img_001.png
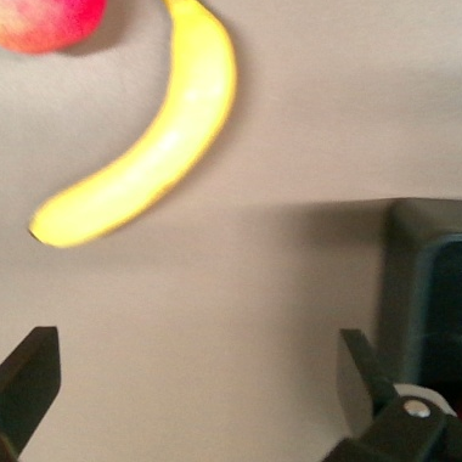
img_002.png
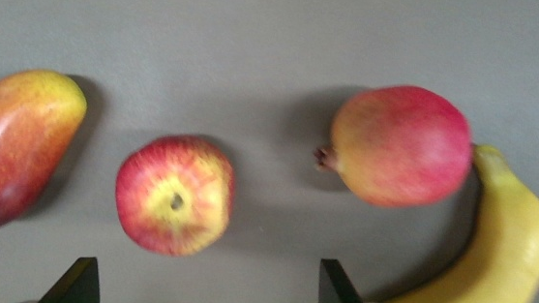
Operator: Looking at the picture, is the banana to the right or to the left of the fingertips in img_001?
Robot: left
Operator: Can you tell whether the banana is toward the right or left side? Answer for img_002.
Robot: right
